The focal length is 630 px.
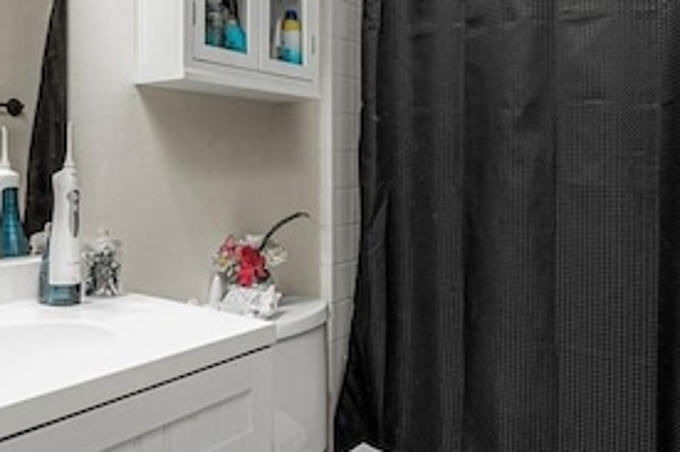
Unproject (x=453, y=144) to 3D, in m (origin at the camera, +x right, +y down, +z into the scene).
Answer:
(0.29, -0.22, 1.63)

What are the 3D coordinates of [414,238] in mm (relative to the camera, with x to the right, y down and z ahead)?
(195, 25, 1710)

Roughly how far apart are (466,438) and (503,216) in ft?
1.87

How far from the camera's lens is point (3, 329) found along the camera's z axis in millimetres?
983

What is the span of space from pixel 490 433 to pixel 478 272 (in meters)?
0.39

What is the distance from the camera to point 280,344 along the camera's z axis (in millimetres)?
1486

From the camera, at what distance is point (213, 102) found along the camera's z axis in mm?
1522

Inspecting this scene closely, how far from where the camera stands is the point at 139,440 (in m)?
0.79

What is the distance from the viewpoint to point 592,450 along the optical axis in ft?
4.84

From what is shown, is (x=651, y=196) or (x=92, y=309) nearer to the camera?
(x=92, y=309)

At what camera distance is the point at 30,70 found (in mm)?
1128

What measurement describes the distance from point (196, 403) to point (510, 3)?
119cm

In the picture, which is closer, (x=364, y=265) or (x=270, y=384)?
(x=270, y=384)

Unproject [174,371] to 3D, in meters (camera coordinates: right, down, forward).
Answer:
(-0.21, 0.18, 0.82)

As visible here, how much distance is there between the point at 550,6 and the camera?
1.47 metres

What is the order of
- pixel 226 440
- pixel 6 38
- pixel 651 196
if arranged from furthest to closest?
pixel 651 196 > pixel 6 38 > pixel 226 440

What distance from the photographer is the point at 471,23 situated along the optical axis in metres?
1.58

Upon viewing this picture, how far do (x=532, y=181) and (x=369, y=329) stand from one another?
594mm

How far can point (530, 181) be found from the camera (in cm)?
153

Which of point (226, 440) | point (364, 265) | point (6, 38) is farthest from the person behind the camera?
point (364, 265)

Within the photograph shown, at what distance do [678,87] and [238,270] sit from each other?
106 cm

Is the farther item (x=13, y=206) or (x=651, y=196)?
(x=651, y=196)

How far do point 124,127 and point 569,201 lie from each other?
1.00 metres
